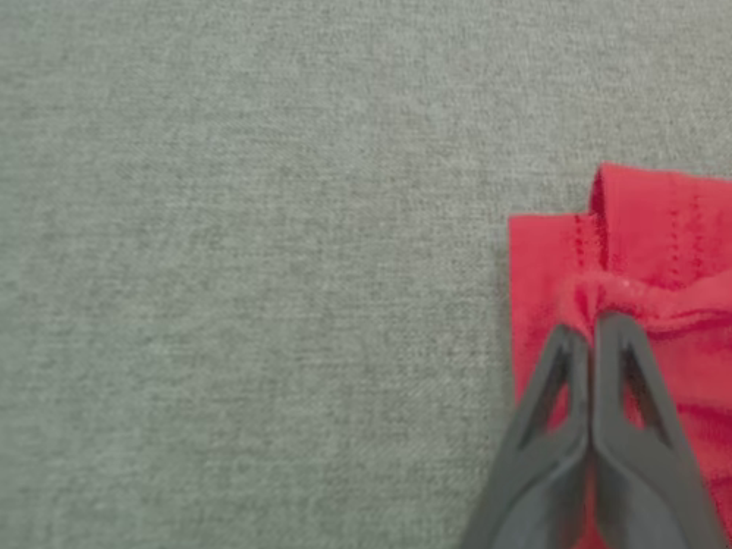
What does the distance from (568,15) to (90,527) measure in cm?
16.1

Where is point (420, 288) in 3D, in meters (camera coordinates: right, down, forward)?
(0.010, 0.003, 0.135)

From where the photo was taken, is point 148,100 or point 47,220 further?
point 148,100

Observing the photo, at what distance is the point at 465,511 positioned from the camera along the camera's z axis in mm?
109

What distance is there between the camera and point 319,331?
5.17 inches

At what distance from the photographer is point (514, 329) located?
4.84 inches

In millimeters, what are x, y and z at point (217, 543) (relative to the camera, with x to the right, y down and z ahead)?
(-21, 40, 112)

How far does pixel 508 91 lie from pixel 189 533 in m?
0.115

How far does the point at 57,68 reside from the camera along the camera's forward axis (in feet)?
0.596

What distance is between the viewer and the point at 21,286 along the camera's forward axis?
0.143m

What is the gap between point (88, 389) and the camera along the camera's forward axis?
0.129 metres

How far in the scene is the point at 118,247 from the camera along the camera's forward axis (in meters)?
0.147

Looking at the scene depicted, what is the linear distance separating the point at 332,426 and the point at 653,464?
0.060 metres

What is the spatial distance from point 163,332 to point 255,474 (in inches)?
1.26

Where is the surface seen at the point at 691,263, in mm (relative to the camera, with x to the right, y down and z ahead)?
(62, -3, 127)

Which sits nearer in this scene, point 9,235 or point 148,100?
point 9,235

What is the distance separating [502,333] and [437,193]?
0.119ft

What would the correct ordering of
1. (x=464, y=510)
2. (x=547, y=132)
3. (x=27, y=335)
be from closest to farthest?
(x=464, y=510) → (x=27, y=335) → (x=547, y=132)

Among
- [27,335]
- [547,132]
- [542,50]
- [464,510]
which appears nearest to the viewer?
[464,510]

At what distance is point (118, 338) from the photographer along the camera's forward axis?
0.135m

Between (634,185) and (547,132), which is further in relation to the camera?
(547,132)

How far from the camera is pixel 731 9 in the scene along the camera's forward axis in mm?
193
